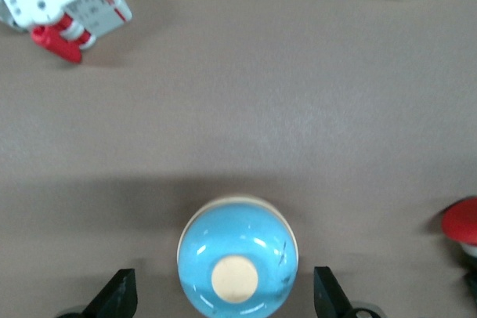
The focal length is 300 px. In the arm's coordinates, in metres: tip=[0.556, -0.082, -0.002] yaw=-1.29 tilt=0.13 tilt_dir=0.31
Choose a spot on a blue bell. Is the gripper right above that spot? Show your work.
Blue bell: pixel (236, 261)
Going straight down, the gripper lands at: (224, 273)
Error right in the image ≈ 0.008 m
Error up in the image ≈ 0.016 m
Image right, in the arm's axes = (cos(yaw), sin(yaw)) = (cos(-1.29), sin(-1.29)) = (0.277, -0.961)
Image up, in the arm's axes = (-sin(yaw), cos(yaw)) = (0.961, 0.277)
Move = error right * image right + error up * image up = 0.008 * (0.277, -0.961) + 0.016 * (0.961, 0.277) = (0.018, -0.003) m
Goal = tip + move = (0.556, -0.082) + (0.018, -0.003) = (0.574, -0.085) m
Length of the move = sqrt(0.018^2 + (-0.003)^2) = 0.018 m
Lined up (within 0.02 m)? 0.018 < 0.02, so yes
